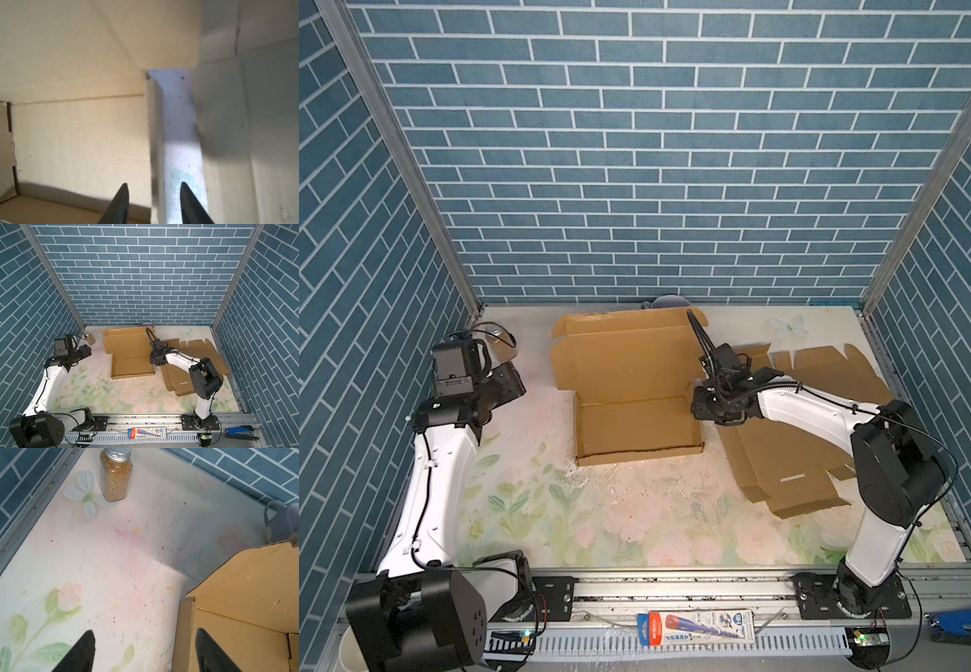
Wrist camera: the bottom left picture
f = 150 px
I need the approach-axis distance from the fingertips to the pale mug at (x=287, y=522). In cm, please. 28.5
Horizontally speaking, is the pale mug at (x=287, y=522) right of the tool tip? Yes.
